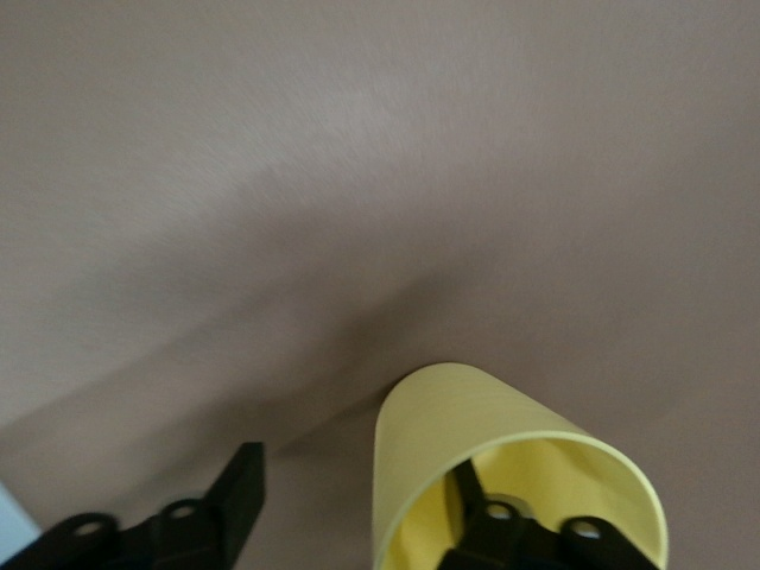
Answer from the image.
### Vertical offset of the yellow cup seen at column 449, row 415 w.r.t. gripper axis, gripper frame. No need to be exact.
I'd say 28 mm up.

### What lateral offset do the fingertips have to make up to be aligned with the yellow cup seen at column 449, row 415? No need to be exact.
Looks like 30 mm right.

